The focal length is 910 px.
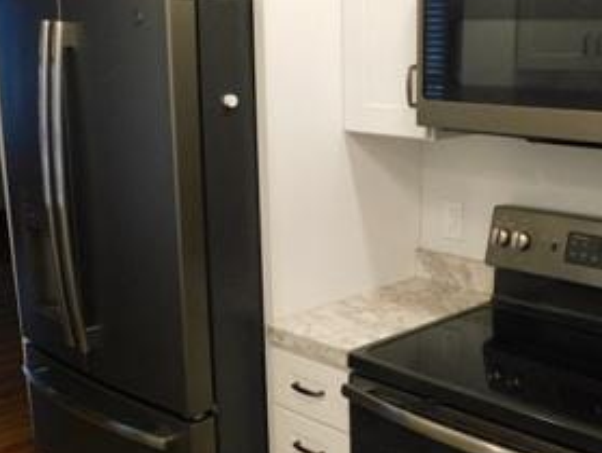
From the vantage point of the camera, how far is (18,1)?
2.50 metres

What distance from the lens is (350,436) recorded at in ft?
7.11

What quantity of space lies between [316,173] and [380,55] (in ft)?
1.16

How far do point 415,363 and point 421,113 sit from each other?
58 cm

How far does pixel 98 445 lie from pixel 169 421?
39 centimetres

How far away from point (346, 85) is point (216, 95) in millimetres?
371

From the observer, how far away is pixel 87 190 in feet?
7.90

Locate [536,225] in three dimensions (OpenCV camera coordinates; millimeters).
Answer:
(612, -3, 2318)

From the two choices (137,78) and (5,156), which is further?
(5,156)

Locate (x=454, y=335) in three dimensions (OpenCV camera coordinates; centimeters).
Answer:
(39, 27, 224)

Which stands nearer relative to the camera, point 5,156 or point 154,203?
point 154,203

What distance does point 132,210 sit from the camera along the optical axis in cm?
229

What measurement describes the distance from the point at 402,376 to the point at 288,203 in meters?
0.59

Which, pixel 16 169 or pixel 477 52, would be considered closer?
pixel 477 52

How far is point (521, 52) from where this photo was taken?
1.91 m

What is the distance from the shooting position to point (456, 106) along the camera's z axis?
204 cm

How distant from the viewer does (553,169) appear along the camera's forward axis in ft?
7.73

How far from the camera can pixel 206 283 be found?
7.38 ft

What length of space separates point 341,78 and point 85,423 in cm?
124

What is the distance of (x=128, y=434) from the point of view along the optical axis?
2.46 meters

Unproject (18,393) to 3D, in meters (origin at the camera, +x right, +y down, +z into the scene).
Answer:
(-1.35, 0.80, 4.40)
